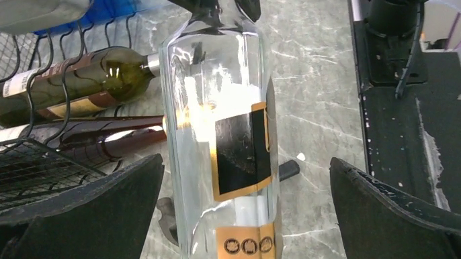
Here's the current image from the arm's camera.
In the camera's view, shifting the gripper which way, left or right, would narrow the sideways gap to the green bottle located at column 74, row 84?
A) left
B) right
A
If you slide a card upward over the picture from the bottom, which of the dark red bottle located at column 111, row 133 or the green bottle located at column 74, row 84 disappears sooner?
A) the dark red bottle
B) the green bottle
A
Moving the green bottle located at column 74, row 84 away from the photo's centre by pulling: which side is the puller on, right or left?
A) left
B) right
A
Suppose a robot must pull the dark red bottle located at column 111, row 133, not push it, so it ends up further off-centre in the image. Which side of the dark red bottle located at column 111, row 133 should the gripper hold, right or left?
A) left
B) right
A
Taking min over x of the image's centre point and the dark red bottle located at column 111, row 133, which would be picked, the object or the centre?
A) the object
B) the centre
A
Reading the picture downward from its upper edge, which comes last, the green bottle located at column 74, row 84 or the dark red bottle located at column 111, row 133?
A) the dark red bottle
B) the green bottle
A
